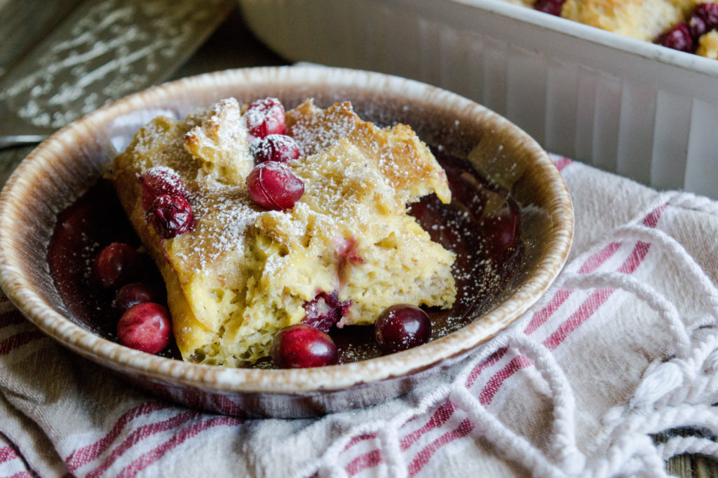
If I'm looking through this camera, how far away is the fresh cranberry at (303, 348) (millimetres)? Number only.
280

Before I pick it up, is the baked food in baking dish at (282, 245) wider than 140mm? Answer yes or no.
No

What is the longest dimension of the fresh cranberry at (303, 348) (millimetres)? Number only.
17

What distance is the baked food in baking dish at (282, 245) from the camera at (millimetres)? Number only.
292

